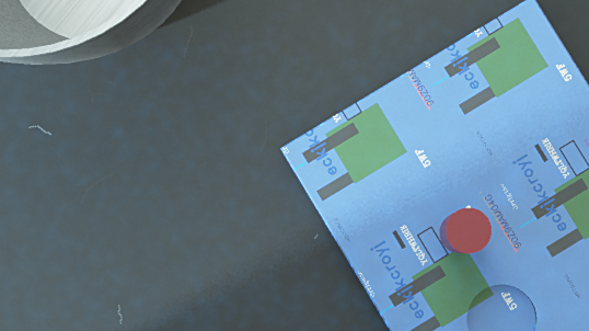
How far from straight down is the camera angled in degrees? roughly 6 degrees
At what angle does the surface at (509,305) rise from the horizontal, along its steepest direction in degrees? roughly 0 degrees
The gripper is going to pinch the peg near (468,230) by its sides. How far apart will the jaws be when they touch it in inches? roughly 0.5 inches
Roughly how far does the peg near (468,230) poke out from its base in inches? roughly 1.6 inches
